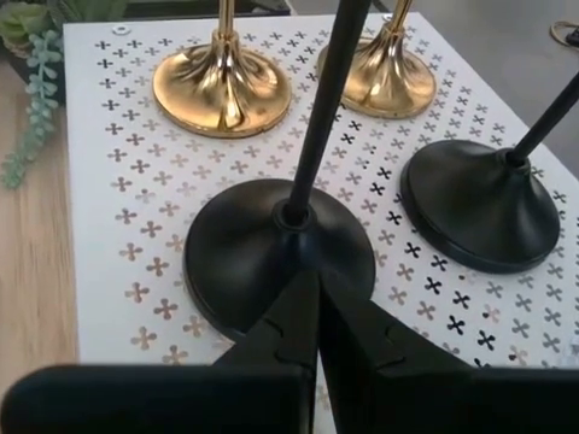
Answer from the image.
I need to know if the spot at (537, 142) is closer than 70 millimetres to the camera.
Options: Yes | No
No
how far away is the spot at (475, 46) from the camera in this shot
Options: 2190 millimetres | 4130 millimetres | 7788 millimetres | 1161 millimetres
2190 millimetres
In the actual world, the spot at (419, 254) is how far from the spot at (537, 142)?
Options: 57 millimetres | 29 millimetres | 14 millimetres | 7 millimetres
57 millimetres
